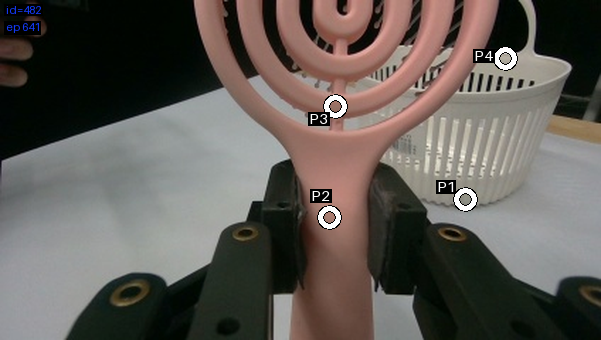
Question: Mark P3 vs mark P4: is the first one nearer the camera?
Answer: yes

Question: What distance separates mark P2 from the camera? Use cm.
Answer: about 8.3cm

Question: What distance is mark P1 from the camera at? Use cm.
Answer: about 24.5cm

